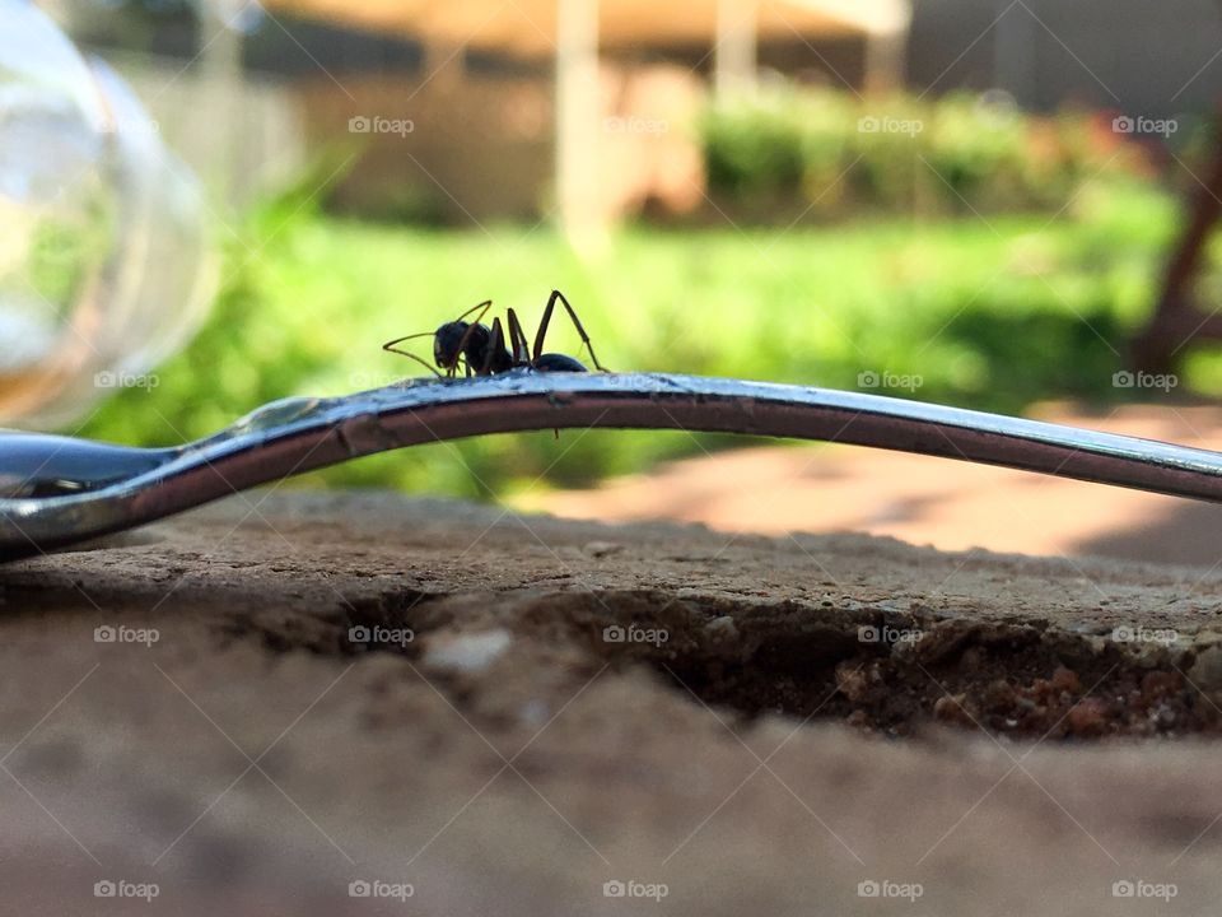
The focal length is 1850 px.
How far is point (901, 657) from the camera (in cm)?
8.5
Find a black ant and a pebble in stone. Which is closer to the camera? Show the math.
Black ant: pixel (491, 344), depth ≈ 10.8 cm
Pebble in stone: pixel (469, 651), depth ≈ 8.3 cm
Compare the depths: 8.3 < 10.8
Answer: pebble in stone
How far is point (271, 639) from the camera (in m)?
0.084
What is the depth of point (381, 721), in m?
0.079
